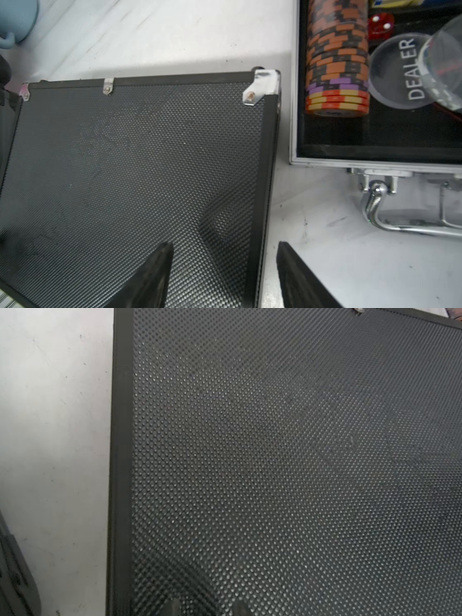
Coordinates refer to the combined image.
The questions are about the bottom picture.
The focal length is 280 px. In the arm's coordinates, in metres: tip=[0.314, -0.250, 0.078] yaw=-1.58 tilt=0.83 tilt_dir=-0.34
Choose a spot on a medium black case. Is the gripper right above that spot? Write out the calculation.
Medium black case: at (326, 465)
Going straight down, the gripper lands at: (188, 611)
Error right in the picture ≈ 0.070 m
Error up in the picture ≈ 0.056 m
Picture right, in the arm's axes = (cos(yaw), sin(yaw)) = (cos(-1.58), sin(-1.58)) = (-0.009, -1.000)
Picture up, in the arm's axes = (-sin(yaw), cos(yaw)) = (1.000, -0.009)
Move = error right * picture right + error up * picture up = 0.070 * (-0.009, -1.000) + 0.056 * (1.000, -0.009) = (0.055, -0.071) m
Goal = tip + move = (0.314, -0.250) + (0.055, -0.071) = (0.369, -0.321) m
Distance to move = sqrt(0.055^2 + (-0.071)^2) = 0.090 m
Lined up (within 0.02 m)? 0.090 >= 0.02, so no
